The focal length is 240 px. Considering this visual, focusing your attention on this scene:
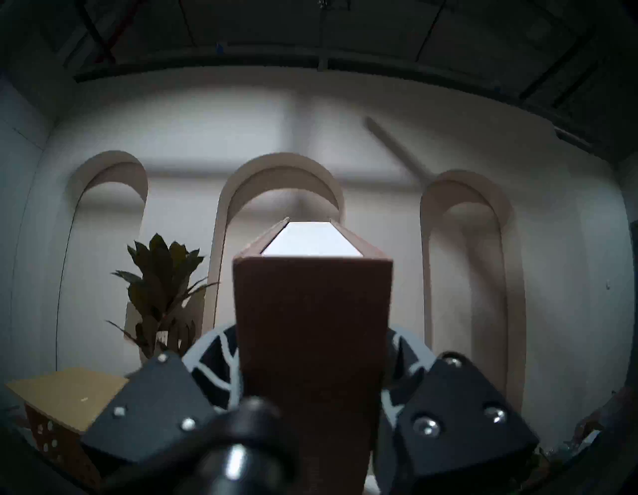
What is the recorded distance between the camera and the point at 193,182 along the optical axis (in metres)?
1.50

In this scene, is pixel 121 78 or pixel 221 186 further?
pixel 121 78

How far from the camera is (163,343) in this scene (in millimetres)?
1171

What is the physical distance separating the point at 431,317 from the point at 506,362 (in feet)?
2.35

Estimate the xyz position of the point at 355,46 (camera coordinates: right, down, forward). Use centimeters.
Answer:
(60.0, -293.4, 318.7)

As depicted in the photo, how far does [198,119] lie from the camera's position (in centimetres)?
161.5

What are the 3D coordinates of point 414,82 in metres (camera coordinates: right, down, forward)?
(0.818, -1.347, 1.819)

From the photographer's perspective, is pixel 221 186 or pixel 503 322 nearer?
pixel 221 186

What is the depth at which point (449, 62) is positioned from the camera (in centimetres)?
311.3

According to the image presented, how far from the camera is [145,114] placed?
5.260 ft

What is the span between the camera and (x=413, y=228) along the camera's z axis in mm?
1523

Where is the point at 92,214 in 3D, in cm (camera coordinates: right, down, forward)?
(-170.4, -24.5, 160.0)

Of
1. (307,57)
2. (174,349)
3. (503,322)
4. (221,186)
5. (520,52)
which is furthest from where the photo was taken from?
(520,52)

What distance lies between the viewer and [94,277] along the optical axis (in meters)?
1.50

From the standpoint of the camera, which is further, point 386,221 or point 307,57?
point 307,57

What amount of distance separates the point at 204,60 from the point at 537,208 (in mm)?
2927

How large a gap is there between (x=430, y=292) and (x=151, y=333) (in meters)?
1.71

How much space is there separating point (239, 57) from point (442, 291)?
236.5 cm

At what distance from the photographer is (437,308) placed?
5.296 feet

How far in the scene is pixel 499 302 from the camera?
1.64 m

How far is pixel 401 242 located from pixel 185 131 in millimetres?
1654

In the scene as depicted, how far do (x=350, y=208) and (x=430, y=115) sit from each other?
3.404ft

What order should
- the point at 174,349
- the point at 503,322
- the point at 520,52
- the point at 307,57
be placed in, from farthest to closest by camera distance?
the point at 520,52 > the point at 307,57 > the point at 503,322 > the point at 174,349
